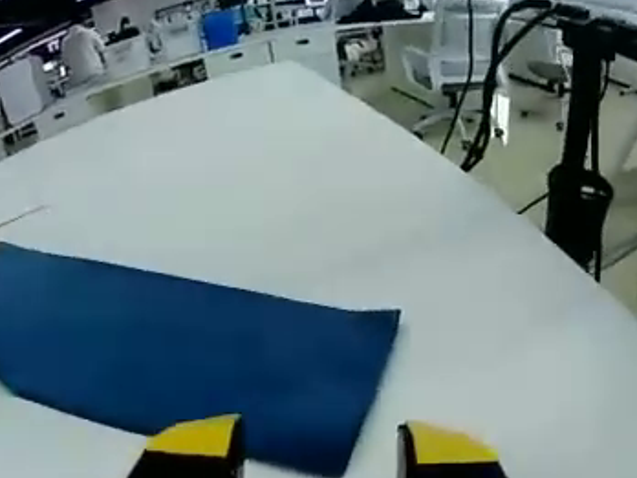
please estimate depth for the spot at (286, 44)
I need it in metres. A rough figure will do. 2.11 metres
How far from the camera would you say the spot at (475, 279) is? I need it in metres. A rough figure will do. 0.19 metres
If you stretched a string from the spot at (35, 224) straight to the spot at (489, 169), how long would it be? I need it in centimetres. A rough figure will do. 204 centimetres
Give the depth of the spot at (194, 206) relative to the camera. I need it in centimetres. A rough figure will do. 32 centimetres
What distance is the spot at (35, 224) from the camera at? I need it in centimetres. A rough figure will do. 38 centimetres
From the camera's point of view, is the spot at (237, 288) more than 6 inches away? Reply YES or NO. YES
